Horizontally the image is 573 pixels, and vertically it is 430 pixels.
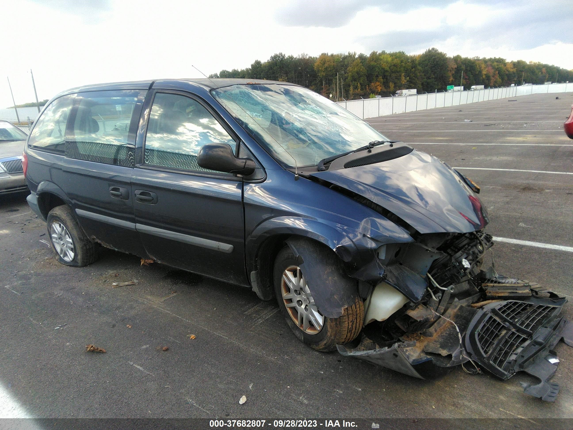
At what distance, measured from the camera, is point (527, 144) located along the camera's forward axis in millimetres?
11156

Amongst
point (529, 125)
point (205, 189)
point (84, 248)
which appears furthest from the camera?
point (529, 125)

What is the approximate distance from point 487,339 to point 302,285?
1203mm

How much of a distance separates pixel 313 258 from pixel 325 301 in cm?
29

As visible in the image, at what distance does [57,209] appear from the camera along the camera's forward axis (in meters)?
4.46

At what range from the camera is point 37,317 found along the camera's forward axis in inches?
137

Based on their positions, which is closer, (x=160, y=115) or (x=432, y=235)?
(x=432, y=235)

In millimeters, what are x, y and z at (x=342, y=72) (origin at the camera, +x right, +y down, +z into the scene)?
(10918, -27825, 76625)

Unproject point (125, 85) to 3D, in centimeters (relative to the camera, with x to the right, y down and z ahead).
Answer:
(-157, -127, 382)

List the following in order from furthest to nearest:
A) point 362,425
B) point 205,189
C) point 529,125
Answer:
point 529,125 → point 205,189 → point 362,425

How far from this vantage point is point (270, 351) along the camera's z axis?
2.82m

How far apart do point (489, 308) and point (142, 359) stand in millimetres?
2430

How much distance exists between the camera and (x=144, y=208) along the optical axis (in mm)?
3430

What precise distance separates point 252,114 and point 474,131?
48.4ft

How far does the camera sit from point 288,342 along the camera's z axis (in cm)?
291

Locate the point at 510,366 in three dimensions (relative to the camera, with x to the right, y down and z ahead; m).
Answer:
(1.35, 0.91, 2.36)

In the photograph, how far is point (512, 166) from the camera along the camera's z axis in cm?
851

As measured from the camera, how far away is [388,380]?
8.16 feet

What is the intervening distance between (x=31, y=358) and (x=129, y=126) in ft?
6.68

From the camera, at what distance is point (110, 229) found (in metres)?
3.85

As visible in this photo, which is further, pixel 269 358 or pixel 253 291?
pixel 253 291

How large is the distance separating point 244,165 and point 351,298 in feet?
3.83

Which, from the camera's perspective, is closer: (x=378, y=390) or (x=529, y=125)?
(x=378, y=390)
